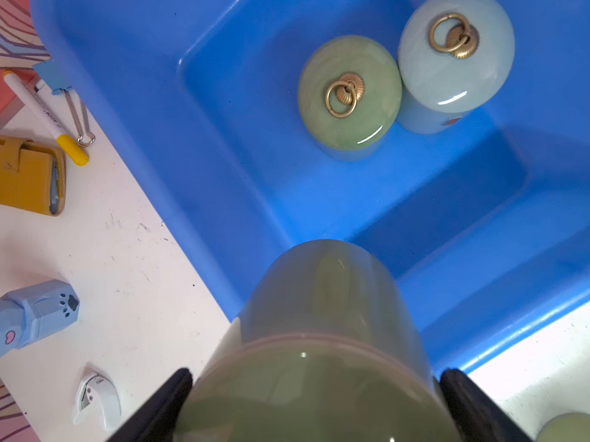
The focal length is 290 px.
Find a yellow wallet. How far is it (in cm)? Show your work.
Location: (19, 174)
Edges: (12, 207), (28, 140)
Size in the image = √((28 - 12)² + (207 - 140)²) = 69 px
Actual size ≈ 8.0 cm
Distance from the camera = focal length × actual size / size in the image = 290 × 8.0 / 69 = 33.6 cm
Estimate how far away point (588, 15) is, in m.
0.176
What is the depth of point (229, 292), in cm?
20.6
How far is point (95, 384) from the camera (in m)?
0.357
